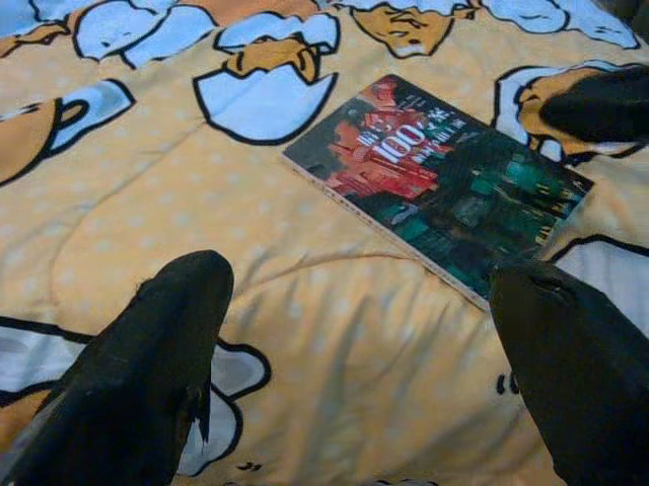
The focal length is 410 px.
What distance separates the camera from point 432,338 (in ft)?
0.873

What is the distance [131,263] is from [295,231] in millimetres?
110

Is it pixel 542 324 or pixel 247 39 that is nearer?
pixel 542 324

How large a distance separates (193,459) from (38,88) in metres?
0.367

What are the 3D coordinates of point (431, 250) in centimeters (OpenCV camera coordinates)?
(7.1, 0.4, 28.4)

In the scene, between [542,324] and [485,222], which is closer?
[542,324]

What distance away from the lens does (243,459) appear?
1.029 feet

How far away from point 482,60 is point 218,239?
338 millimetres

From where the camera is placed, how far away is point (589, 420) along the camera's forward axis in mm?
67

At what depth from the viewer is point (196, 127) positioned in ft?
1.171

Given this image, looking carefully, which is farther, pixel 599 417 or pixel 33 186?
pixel 33 186

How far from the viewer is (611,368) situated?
0.207 ft

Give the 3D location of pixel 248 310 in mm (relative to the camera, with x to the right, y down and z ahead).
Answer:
(-50, 41, 259)

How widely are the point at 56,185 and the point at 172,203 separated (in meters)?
0.094

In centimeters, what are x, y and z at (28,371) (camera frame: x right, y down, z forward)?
(-18.3, 7.7, 25.1)

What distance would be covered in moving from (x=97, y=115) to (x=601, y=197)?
0.419 metres

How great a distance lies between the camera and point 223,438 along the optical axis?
0.980 ft

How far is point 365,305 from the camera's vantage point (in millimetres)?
265

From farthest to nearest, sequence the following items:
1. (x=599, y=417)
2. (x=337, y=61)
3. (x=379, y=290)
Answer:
1. (x=337, y=61)
2. (x=379, y=290)
3. (x=599, y=417)

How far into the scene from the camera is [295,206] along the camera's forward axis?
0.995 ft

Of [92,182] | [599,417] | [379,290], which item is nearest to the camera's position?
[599,417]

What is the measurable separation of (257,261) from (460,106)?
9.39 inches

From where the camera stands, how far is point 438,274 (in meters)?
0.276
